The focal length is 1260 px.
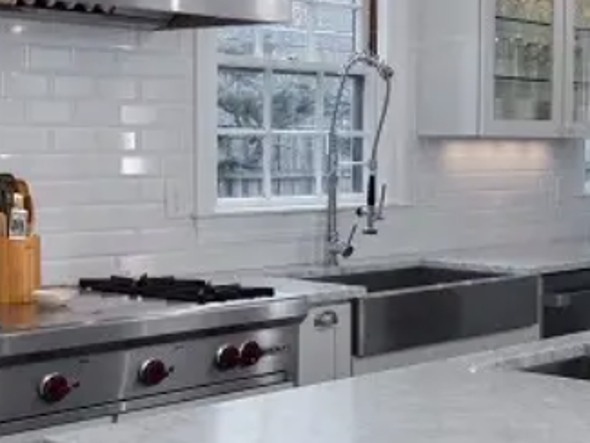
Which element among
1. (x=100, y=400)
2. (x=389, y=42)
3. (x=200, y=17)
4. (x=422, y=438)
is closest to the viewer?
(x=422, y=438)

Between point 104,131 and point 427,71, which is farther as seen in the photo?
point 427,71

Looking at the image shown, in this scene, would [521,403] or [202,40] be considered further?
[202,40]

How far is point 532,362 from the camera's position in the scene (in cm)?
286

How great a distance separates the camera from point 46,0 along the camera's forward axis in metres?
3.60

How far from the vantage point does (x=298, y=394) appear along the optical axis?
2.44 m

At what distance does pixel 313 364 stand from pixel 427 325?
0.57 meters

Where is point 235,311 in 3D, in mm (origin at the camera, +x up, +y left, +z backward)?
(-253, 166, -3601)

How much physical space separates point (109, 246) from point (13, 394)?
114 cm

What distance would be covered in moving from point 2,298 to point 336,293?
100 centimetres

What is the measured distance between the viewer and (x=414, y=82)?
5.26 meters

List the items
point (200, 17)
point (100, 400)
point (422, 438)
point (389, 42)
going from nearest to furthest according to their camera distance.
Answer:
point (422, 438)
point (100, 400)
point (200, 17)
point (389, 42)

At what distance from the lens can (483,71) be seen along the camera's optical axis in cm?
510

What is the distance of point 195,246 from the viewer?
4.47 m

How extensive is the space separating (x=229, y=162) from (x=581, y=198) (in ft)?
7.21

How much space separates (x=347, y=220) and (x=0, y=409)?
2139 mm

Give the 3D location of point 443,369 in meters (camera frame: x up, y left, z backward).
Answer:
(-0.32, -0.32, -2.71)

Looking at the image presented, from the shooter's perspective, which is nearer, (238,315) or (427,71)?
(238,315)

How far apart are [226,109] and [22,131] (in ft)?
3.08

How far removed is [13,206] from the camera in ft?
12.2

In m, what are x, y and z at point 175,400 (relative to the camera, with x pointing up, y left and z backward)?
(-0.48, 0.32, -3.49)

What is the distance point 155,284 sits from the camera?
3917 mm

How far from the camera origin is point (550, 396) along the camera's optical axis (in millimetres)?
2398
